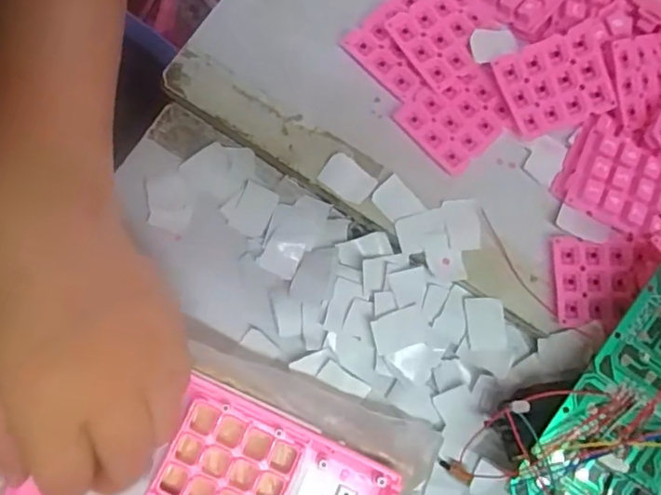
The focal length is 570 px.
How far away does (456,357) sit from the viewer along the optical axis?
32.3cm

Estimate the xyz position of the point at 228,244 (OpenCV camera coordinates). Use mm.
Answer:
(-58, -2, 327)

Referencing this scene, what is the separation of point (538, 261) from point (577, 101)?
0.311 feet

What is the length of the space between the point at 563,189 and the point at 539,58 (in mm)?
75

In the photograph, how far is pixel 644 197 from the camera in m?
0.322

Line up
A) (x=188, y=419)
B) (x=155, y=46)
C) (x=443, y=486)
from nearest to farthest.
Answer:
(x=188, y=419) → (x=443, y=486) → (x=155, y=46)

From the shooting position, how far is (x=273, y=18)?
1.096 ft

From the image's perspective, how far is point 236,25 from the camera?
332 mm

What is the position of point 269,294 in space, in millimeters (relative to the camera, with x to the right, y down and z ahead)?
(-34, 26, 322)

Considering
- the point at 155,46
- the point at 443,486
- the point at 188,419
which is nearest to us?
the point at 188,419

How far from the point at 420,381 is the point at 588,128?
0.177 m

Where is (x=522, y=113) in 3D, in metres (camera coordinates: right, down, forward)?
(0.109, -0.076, 0.325)

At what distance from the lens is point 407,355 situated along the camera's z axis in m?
0.313

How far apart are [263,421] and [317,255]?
0.096 metres

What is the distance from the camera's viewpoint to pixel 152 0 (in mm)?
866

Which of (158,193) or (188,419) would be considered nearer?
(188,419)

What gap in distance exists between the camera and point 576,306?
313 mm

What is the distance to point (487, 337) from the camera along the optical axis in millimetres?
320

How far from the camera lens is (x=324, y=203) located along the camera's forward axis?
331 mm

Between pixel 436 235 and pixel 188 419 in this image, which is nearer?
pixel 188 419

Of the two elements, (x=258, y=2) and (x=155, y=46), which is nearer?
(x=258, y=2)

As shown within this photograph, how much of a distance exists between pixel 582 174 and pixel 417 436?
0.561 feet

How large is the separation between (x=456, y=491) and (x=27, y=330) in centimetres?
22.8
